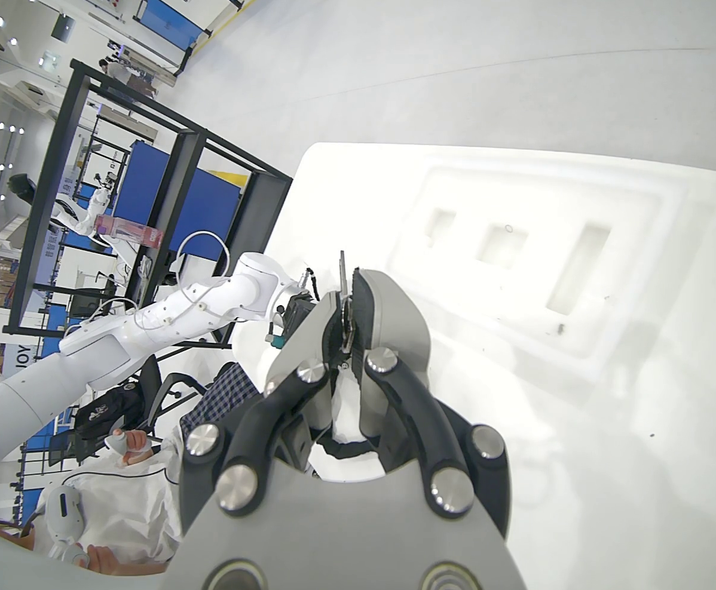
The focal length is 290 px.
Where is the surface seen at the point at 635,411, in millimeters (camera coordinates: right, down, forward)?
(274, 116, 262)

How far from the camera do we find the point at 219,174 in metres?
2.27

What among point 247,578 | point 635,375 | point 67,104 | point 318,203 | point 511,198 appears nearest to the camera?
point 247,578

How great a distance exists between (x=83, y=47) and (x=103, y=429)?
217.94 inches

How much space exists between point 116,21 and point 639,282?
21.199 feet

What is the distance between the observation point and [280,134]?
209.5 centimetres

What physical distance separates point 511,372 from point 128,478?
104.4 centimetres

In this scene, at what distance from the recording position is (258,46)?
274.7 cm

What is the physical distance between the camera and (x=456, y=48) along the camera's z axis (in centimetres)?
125.9

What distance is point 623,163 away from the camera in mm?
277

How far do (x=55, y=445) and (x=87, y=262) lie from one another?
3.04 meters

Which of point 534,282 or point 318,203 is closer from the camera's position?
point 534,282

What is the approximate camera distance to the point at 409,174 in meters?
0.49

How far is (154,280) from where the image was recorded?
3.476 feet

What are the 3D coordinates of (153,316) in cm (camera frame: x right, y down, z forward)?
(-33.7, 3.6, 45.7)

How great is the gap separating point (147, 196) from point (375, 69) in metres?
1.63

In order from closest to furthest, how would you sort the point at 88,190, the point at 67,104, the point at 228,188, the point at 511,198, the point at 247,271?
1. the point at 511,198
2. the point at 247,271
3. the point at 67,104
4. the point at 228,188
5. the point at 88,190

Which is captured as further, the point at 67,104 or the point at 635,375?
the point at 67,104

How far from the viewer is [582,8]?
0.93m

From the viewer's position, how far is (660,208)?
253 millimetres

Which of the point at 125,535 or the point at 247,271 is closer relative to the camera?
the point at 247,271

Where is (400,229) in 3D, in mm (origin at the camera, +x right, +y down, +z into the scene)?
(65, -104, 448)

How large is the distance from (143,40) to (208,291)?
607.4cm
